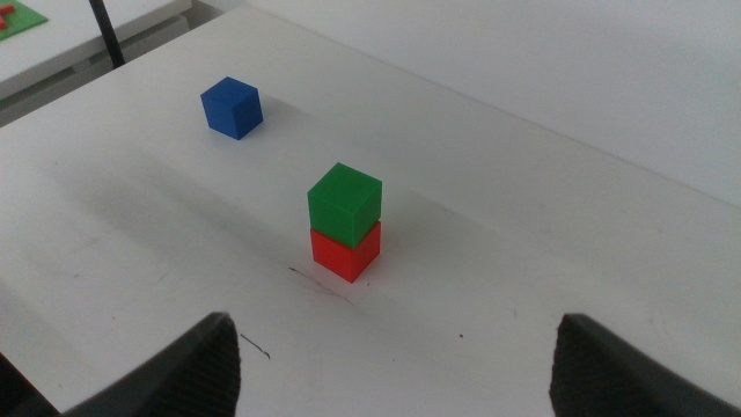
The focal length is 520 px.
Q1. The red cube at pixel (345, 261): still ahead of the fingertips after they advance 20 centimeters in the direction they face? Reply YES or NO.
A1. YES

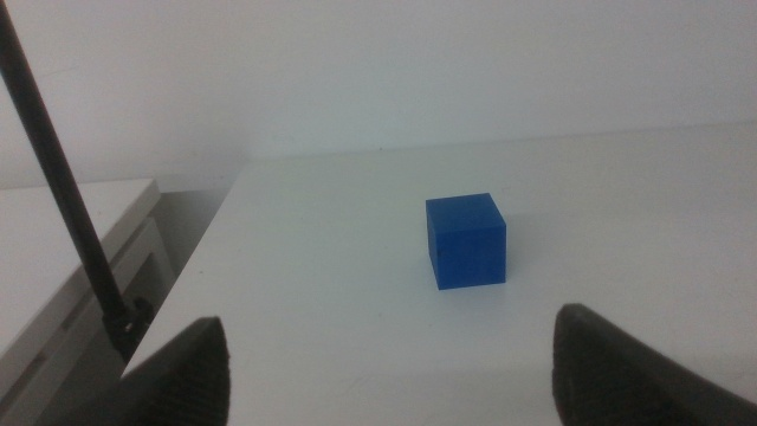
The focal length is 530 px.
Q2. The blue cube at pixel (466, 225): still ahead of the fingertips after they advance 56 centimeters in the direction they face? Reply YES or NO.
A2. NO

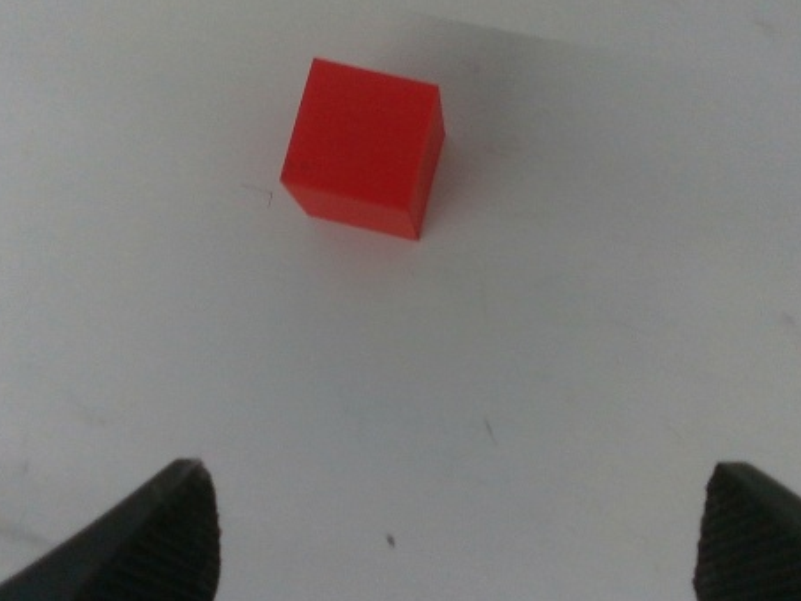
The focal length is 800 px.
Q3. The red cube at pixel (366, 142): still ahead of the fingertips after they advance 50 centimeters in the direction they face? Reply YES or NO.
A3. NO

